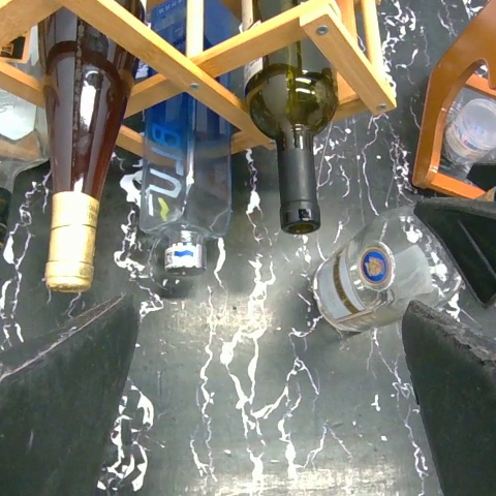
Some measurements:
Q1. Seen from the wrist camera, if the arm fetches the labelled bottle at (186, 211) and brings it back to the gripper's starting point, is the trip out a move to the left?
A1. yes

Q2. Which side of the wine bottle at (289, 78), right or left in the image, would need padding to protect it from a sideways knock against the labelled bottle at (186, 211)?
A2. left

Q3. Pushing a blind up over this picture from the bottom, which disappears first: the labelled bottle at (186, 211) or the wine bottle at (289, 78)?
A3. the labelled bottle

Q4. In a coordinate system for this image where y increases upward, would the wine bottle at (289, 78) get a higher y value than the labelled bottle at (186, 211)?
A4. yes

